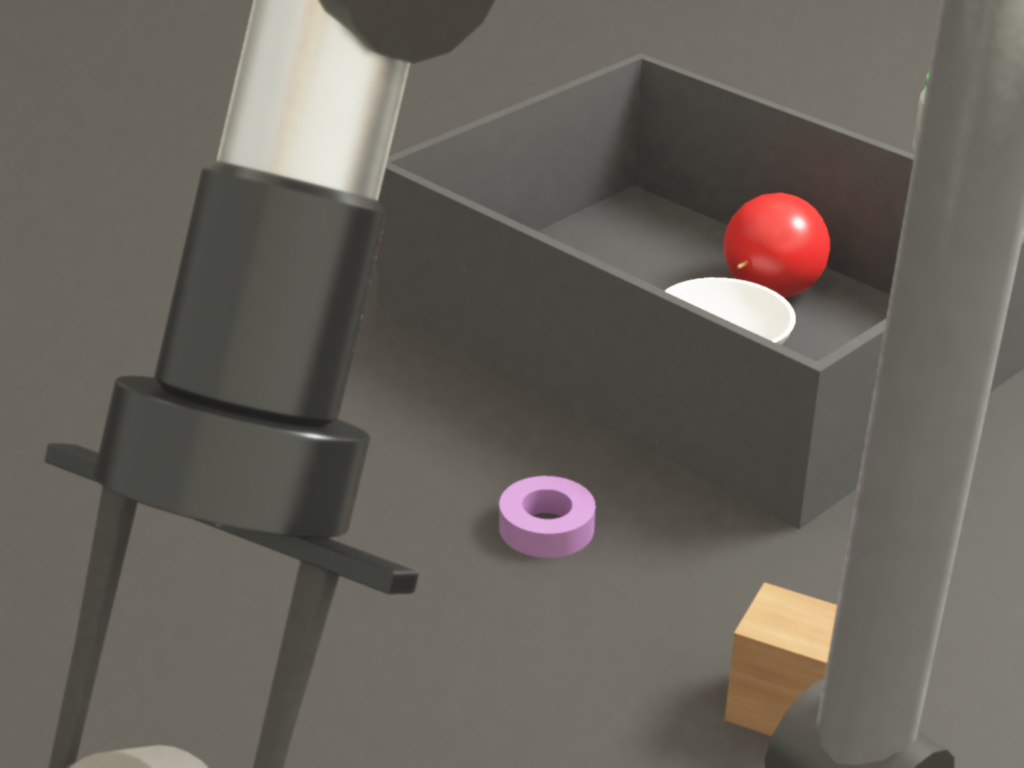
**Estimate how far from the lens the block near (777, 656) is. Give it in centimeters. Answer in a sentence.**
I'd estimate 95.6 cm.

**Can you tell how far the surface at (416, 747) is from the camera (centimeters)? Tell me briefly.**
Depth: 97.4 cm.

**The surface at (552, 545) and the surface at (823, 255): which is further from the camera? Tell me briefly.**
The surface at (823, 255).

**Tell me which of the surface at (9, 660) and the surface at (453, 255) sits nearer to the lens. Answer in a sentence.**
Pretty sure it's the surface at (9, 660).

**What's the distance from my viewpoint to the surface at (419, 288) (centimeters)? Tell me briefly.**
Roughly 133.0 cm from the viewpoint.

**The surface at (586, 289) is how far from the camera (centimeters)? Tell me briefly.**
119.9 cm.

